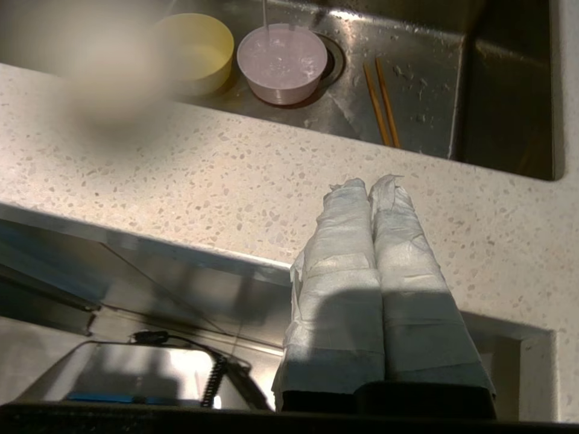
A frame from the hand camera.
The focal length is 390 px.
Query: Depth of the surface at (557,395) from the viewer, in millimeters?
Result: 184 millimeters
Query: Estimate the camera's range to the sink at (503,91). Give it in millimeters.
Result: 397 millimeters
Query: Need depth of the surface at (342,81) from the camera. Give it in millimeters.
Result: 563 millimeters
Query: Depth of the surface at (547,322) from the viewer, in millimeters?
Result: 199 millimeters
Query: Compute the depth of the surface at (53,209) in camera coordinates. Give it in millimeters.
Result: 246 millimeters
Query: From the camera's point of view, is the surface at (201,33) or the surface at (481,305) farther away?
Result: The surface at (201,33)
